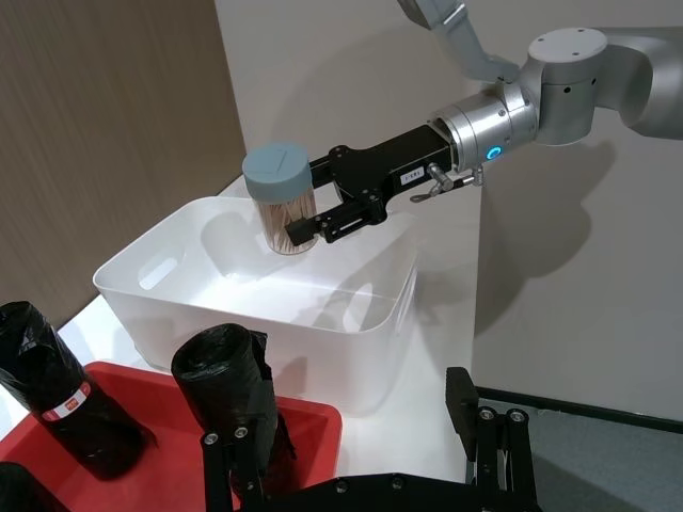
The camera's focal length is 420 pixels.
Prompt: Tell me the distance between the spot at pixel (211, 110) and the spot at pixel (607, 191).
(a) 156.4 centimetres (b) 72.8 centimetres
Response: b

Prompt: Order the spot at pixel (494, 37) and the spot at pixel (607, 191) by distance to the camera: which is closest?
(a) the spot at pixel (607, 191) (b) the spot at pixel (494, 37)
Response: b

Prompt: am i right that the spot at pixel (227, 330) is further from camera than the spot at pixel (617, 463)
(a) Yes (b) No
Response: b

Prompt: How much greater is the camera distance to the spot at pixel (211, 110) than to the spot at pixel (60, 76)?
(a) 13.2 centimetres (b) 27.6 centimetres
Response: b

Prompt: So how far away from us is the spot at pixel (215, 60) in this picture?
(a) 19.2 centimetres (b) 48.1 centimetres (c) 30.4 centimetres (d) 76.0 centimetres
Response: d

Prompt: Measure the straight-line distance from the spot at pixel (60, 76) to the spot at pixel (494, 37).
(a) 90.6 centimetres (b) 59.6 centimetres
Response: b

